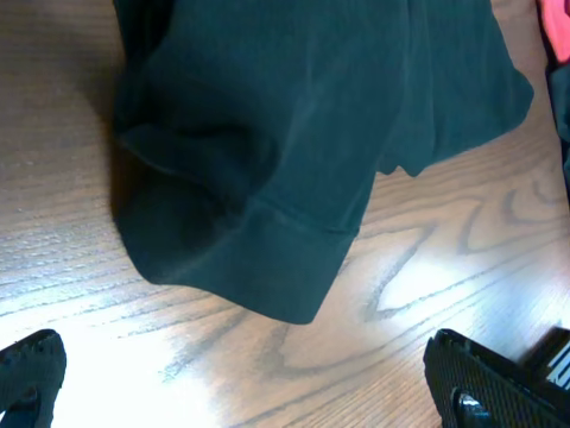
forward gap from the jaw tips along the approach axis to the garment at pixel (257, 212) (m) ... 0.096
the garment at pixel (257, 212) sideways correction (m; positive means right) ... +0.005
